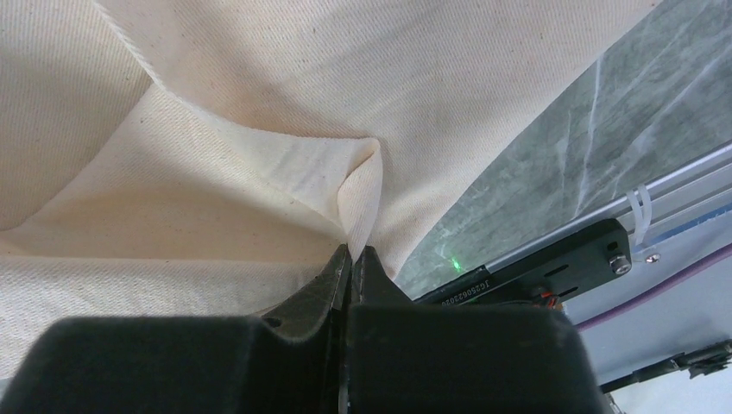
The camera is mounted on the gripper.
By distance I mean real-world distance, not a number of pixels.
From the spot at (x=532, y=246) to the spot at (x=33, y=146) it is 9.3 inches.
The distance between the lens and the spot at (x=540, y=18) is 4.7 inches.
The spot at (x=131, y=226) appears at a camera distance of 5.8 inches.
